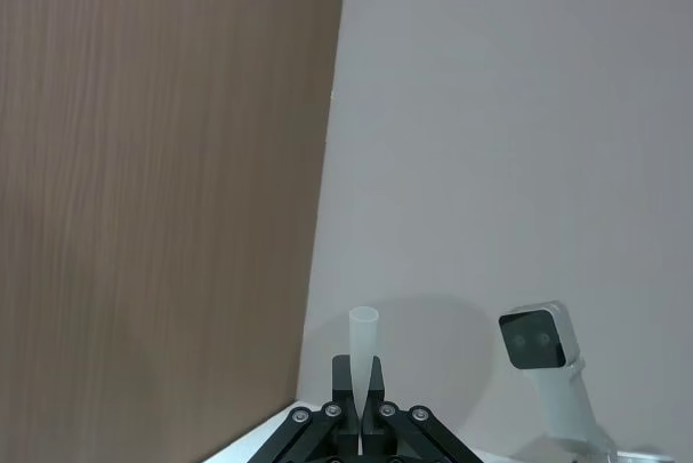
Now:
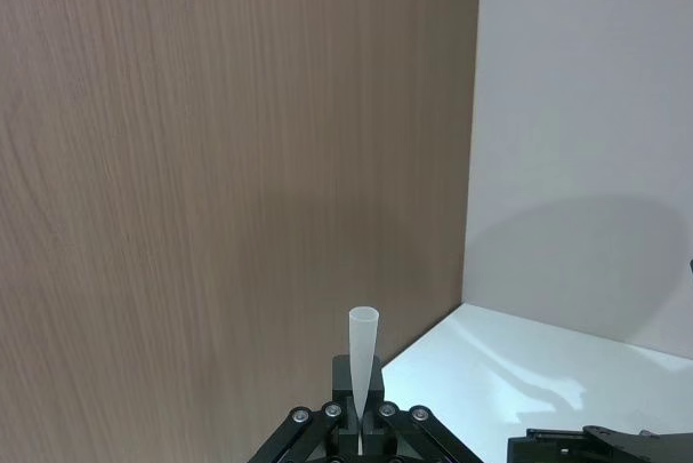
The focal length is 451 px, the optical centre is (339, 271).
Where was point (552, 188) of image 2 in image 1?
[385, 286]
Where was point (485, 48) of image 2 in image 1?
[332, 156]
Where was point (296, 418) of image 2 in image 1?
on the gripper
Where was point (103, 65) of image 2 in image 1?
out of view
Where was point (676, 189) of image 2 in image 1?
[484, 294]
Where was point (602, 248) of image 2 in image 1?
[428, 346]
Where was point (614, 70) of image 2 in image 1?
[435, 189]
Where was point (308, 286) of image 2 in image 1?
[114, 350]
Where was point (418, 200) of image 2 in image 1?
[257, 281]
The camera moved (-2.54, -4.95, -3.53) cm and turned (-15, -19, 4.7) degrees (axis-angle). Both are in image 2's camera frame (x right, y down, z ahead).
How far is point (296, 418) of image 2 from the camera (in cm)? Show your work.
Same point in image 1: it moves with the camera, so can't triangulate
Estimated depth ≈ 15.5 cm
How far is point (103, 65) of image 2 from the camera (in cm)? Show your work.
Same point in image 1: out of view, so can't triangulate
Estimated depth ≈ 29.2 cm
